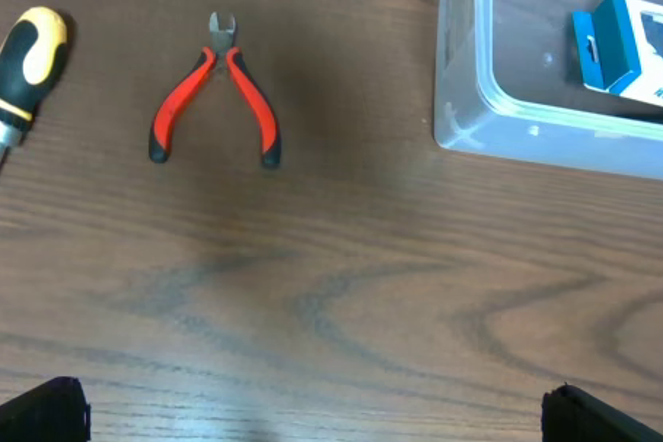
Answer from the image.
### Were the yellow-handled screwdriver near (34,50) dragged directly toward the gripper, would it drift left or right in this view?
right

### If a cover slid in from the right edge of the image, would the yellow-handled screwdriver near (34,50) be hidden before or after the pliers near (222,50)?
after

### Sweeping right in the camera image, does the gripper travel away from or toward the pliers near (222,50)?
away from

